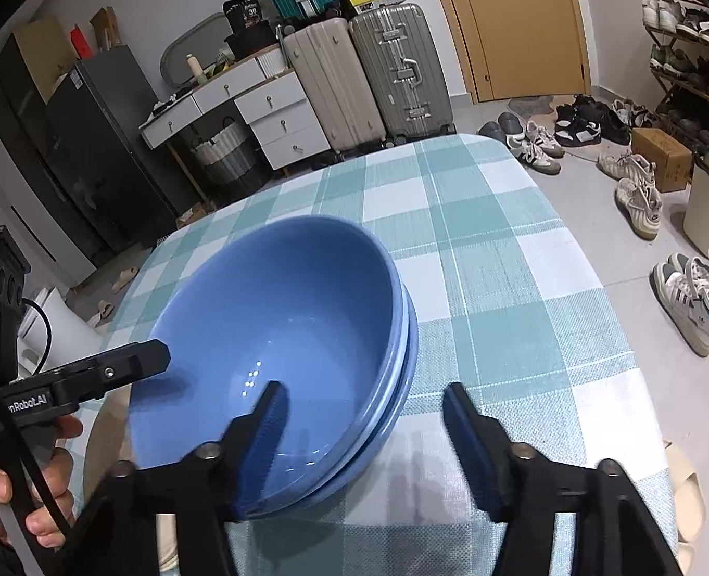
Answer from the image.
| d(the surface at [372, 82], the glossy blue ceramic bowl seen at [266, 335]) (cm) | 179.9 |
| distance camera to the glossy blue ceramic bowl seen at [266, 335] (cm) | 25.0 |
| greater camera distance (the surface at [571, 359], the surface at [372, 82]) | surface at [372, 82] |
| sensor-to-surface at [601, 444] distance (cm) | 15.0 |
